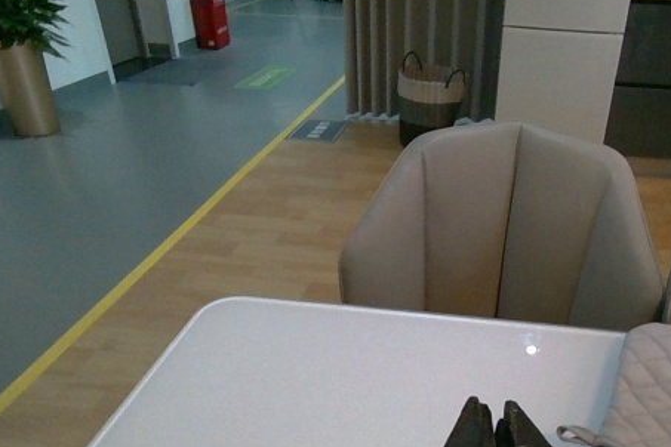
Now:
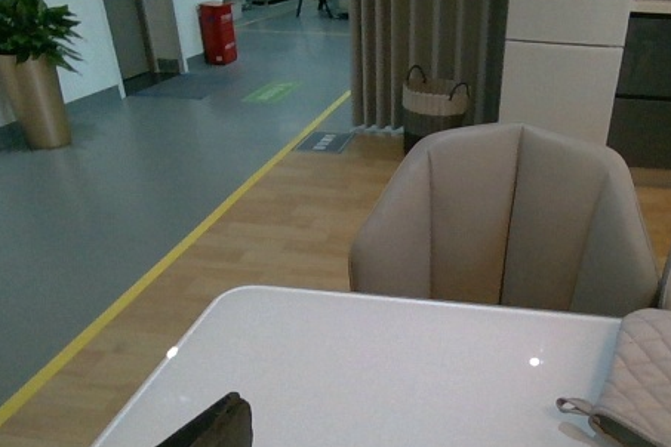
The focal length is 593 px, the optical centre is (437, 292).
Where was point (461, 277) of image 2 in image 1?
[456, 284]
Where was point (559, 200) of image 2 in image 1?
[559, 205]
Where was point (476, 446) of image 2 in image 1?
out of view
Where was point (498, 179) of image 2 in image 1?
[495, 183]
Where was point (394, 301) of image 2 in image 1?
[386, 312]
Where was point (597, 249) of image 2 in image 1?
[599, 256]
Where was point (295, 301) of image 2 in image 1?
[282, 313]
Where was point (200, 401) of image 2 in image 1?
[180, 428]
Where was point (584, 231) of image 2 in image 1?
[585, 237]
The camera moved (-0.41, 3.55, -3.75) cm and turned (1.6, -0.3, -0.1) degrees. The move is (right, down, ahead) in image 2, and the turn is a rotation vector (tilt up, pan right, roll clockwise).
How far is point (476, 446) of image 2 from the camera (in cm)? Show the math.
Match in image 1: out of view, so can't triangulate
Estimated depth ≈ 56.6 cm
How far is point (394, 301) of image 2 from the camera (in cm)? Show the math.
Match in image 1: (386, 312)
Lens distortion: small
Without the rotation = (386, 312) rotated by (-1.6, 0.3, 0.1) degrees = (389, 328)
Parallax in y = 328 − 301 = 27 px
Pixels from centre = 328 − 292 = 36 px
Depth = (focal length × move down − pixels from centre × move ahead) ÷ parallax = (593 × 3.55 − 36 × (-3.75)) ÷ 27 = (2105.15 − (-135)) ÷ 27 = 2240.15 ÷ 27 = 83.0 cm
